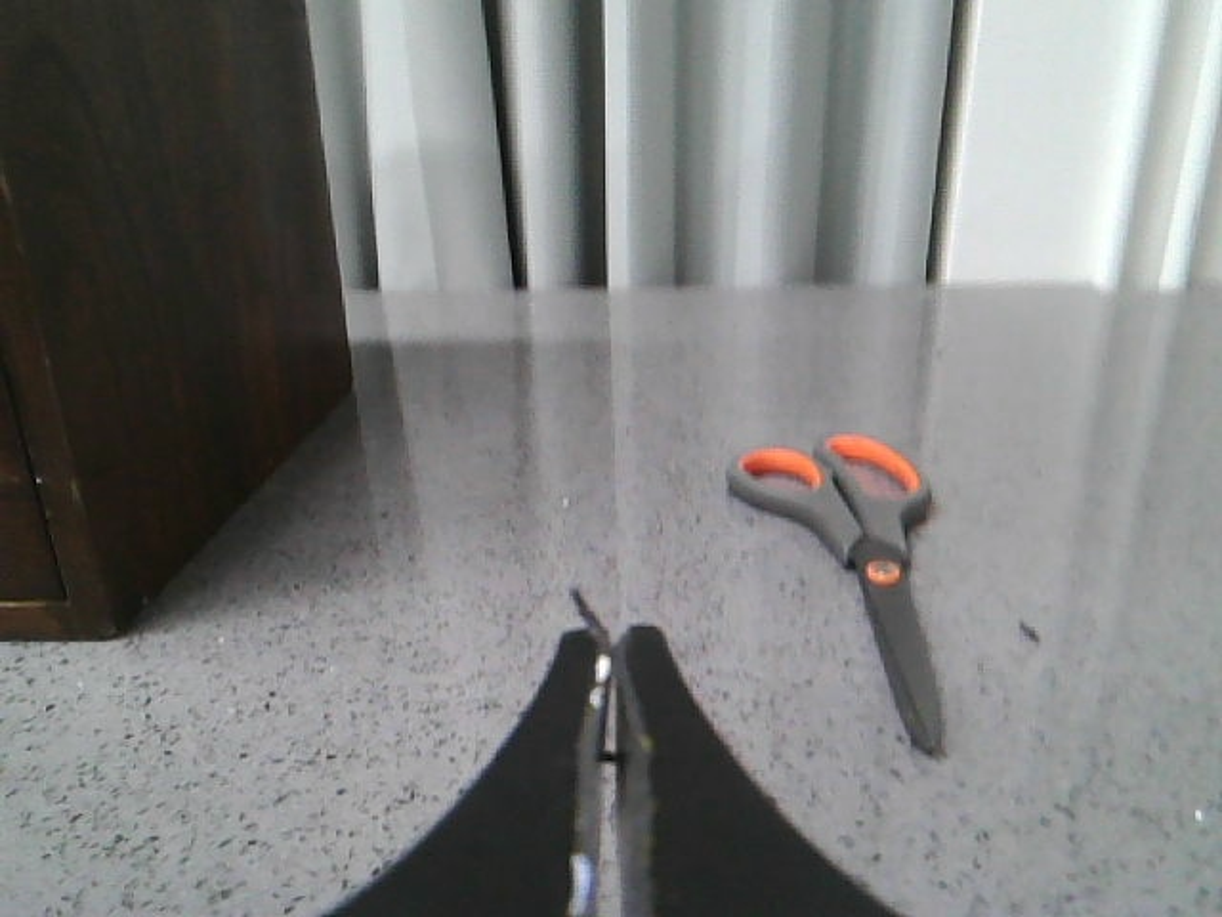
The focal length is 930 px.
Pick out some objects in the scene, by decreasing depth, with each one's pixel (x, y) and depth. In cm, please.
- gray and orange scissors: [858, 493], 36.6 cm
- dark brown wooden box: [172, 327], 32.9 cm

